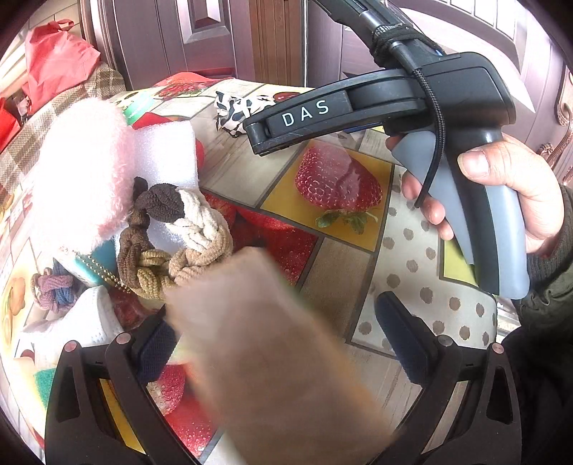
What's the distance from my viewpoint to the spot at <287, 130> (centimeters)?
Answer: 9.2 centimeters
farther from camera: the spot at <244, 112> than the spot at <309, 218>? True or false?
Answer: True
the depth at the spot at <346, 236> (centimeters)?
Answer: 14.1 centimeters
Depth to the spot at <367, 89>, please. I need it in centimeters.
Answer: 6.8 centimeters
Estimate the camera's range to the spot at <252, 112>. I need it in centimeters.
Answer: 17.5 centimeters
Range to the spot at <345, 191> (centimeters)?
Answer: 16.2 centimeters
